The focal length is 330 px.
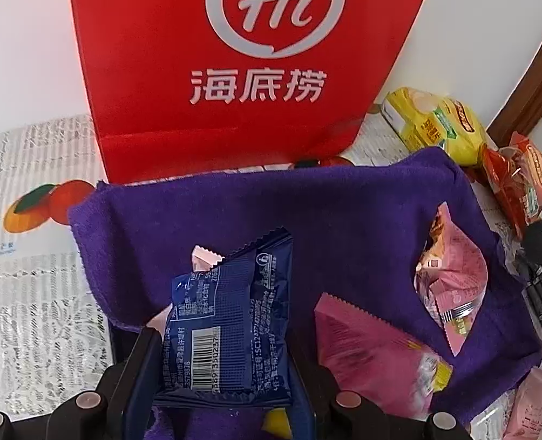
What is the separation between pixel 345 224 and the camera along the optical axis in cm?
26.6

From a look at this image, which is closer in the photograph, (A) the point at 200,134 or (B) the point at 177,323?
(B) the point at 177,323

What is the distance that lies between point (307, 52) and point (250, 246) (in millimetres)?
148

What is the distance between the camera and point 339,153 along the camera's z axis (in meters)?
0.335

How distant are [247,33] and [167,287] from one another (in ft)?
0.541

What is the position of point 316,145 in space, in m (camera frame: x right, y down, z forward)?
(0.041, -0.067, 0.291)

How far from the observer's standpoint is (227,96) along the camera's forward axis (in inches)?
8.31

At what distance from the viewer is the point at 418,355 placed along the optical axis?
15.5 cm

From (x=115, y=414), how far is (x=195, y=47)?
0.185 metres

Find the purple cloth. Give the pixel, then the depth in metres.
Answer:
(330, 222), 0.262 metres

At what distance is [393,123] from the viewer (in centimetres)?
38.6

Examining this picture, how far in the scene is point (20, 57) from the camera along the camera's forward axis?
21.1 centimetres

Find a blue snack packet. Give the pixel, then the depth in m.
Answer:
[231,325], 0.102 m

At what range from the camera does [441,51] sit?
0.378 meters

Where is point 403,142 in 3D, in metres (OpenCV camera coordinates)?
(0.168, -0.098, 0.387)

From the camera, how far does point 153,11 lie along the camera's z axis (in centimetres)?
14.5

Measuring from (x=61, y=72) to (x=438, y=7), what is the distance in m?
0.429

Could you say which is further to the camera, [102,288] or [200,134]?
[200,134]

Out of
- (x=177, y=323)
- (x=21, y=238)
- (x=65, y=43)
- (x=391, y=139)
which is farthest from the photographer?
(x=391, y=139)
